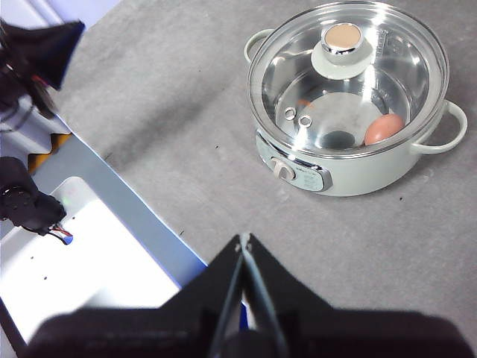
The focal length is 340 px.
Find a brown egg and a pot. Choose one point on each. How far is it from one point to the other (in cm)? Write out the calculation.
Brown egg: at (384, 128), depth ≈ 42.7 cm
Pot: at (358, 168), depth ≈ 39.1 cm
Difference in the image plane ≈ 6.8 cm
Depth difference = 42.7 − 39.1 = 3.6 cm
Total distance = √(difference in the image plane² + depth difference²) = √(6.8² + 3.6²) = 7.7 cm
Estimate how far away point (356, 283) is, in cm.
44.4
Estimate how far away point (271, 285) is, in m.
0.09
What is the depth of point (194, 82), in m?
0.66
